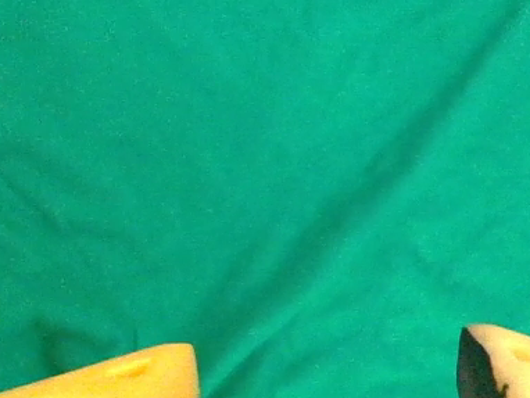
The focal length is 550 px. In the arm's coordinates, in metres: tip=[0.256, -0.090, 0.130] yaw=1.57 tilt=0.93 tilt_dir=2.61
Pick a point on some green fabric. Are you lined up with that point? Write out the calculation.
Green fabric: pixel (293, 97)
Going straight down, the gripper lands at: (131, 343)
Gap right in the image ≈ 0.064 m
Gap up in the image ≈ 0.109 m
Image right, in the arm's axes = (cos(yaw), sin(yaw)) = (cos(1.57), sin(1.57)) = (0.001, 1.000)
Image up, in the arm's axes = (-sin(yaw), cos(yaw)) = (-1.000, 0.001)
Move = gap right × image right + gap up × image up = 0.064 × (0.001, 1.000) + 0.109 × (-1.000, 0.001) = (-0.109, 0.064) m
New position = tip + move = (0.256, -0.090) + (-0.109, 0.064) = (0.147, -0.026) m
Distance to move = √((-0.109)² + 0.064²) = 0.126 m
Lined up (within 0.02 m)? 0.126 ≥ 0.02, so no
